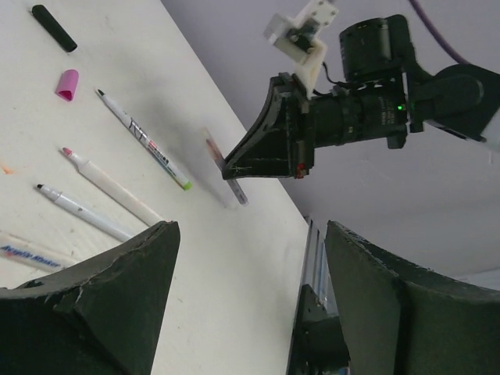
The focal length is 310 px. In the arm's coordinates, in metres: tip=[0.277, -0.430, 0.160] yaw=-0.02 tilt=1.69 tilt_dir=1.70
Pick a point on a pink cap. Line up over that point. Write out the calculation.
Pink cap: pixel (66, 87)
Spot straight below the gripper: (88, 313)
Offset right in the image ≈ -0.108 m
Offset up in the image ≈ 0.151 m
Image right, in the arm's axes = (cos(yaw), sin(yaw)) = (cos(-0.02), sin(-0.02)) = (1.000, -0.020)
Image up, in the arm's axes = (-sin(yaw), cos(yaw)) = (0.020, 1.000)
Move = offset right × image right + offset up × image up = -0.108 × (1.000, -0.020) + 0.151 × (0.020, 1.000) = (-0.105, 0.153) m
Goal = tip + move = (0.277, -0.430) + (-0.105, 0.153) = (0.172, -0.277) m
Distance to move = √((-0.105)² + 0.153²) = 0.186 m
Lined up already (within 0.02 m)? 0.186 ≥ 0.02, so no
